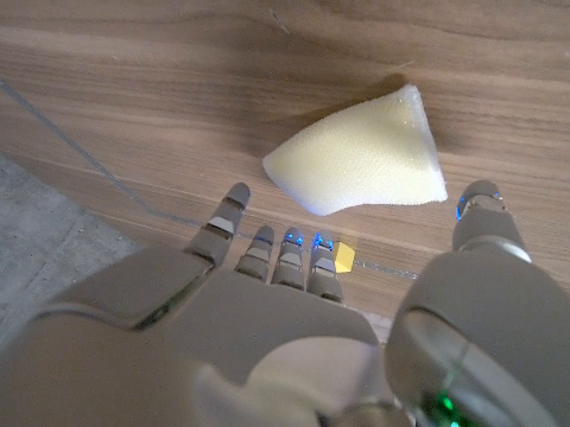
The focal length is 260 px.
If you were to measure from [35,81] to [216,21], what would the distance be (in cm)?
20.6

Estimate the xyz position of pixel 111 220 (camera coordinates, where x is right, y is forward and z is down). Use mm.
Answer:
(-347, 590, 14)

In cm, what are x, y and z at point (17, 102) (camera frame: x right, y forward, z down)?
(-25.9, 30.1, -10.0)

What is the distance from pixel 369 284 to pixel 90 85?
0.382 m

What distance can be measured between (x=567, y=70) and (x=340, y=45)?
9.9 cm

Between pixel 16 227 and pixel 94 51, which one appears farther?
pixel 16 227

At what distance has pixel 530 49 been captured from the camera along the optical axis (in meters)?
0.098

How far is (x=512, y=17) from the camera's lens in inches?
3.68

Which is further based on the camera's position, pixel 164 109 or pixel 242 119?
pixel 164 109

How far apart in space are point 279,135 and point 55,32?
0.510 feet

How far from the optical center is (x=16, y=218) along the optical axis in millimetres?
505

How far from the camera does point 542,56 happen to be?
0.098m

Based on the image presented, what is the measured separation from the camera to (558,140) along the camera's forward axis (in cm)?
12.1

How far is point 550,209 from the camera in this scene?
6.17 inches

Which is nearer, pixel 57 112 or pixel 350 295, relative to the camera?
pixel 57 112

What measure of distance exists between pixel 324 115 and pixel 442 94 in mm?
68

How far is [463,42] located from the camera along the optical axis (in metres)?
0.106

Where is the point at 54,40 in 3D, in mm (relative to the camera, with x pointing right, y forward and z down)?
(-154, 206, -108)

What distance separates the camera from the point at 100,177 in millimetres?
400

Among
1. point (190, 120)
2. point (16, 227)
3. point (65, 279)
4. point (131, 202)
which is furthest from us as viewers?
point (65, 279)

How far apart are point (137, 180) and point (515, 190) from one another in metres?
0.397

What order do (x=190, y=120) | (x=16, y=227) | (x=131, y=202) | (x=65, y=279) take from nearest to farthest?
(x=190, y=120) < (x=131, y=202) < (x=16, y=227) < (x=65, y=279)

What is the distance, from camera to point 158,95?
0.212m
